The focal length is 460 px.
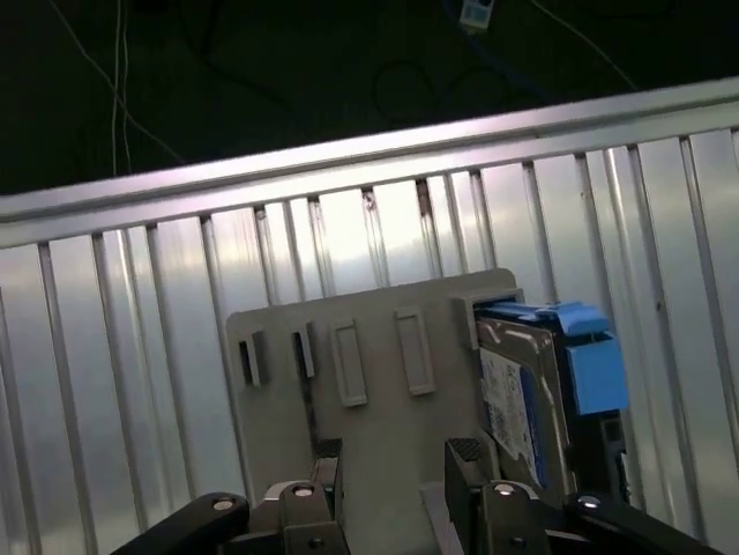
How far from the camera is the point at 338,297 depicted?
1.061 feet

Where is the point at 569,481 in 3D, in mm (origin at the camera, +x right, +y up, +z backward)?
(80, -79, -180)

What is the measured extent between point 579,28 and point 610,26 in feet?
0.277

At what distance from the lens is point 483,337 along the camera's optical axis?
0.914ft

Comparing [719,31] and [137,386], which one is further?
[719,31]

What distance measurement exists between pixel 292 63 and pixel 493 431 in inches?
44.22

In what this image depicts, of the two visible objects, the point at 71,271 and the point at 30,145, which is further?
the point at 30,145

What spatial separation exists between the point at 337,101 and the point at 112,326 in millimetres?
978

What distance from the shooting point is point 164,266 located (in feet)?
1.086

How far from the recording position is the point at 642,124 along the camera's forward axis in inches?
13.23

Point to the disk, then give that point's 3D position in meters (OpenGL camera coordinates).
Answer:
[534,399], at (0.075, -0.052, -0.204)

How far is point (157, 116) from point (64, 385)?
1.027 metres

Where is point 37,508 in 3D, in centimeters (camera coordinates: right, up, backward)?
(-23.5, -16.1, -32.4)

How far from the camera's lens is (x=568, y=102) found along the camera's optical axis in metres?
1.179

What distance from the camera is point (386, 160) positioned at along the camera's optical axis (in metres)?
0.344

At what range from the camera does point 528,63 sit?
1174 mm

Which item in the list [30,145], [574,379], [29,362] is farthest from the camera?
[30,145]

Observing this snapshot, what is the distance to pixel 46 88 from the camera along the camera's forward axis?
3.823 ft
